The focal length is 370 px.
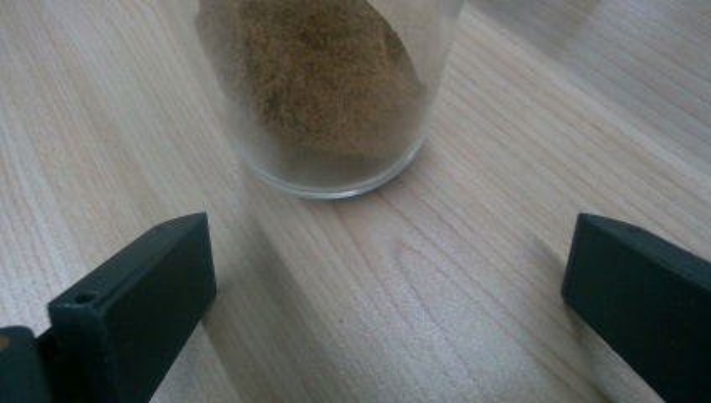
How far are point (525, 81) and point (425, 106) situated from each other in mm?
66

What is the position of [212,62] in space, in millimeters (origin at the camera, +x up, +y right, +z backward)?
(32, -33, -85)

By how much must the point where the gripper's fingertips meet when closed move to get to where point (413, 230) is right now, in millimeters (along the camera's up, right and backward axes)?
(-3, 10, -6)

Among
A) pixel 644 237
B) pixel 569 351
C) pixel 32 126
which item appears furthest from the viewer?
pixel 32 126

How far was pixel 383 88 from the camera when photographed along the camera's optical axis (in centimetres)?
8.7

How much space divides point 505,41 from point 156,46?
6.02 inches

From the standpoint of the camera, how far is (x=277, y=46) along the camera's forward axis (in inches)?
2.91

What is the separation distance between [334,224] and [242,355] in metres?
0.05

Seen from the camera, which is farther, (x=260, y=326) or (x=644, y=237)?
(x=260, y=326)

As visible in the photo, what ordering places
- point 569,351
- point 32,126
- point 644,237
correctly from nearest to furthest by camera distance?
point 644,237 → point 569,351 → point 32,126

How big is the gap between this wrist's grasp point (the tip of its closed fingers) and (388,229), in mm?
7

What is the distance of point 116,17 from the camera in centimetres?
17.0

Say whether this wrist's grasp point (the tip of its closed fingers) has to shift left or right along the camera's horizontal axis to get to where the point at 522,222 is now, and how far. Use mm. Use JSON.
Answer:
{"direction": "right", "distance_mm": 46}

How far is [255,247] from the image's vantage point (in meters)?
0.12

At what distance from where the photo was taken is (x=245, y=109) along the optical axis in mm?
90

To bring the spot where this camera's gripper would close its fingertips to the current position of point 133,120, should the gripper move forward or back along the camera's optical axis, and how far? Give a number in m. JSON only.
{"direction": "forward", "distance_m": 0.029}

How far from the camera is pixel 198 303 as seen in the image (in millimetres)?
81

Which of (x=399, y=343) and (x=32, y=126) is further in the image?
(x=32, y=126)

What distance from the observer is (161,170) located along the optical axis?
0.13 metres

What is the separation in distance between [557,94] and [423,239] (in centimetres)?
8.3

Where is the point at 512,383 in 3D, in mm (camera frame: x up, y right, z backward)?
(-49, 42, -98)

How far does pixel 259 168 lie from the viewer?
0.11 meters

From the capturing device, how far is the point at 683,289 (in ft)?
0.20

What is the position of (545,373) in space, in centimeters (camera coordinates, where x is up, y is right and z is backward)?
(-4.7, 5.2, -9.8)

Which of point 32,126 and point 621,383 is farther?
point 32,126

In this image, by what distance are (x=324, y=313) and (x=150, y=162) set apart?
0.278 ft

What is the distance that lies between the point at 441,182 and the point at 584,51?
91 millimetres
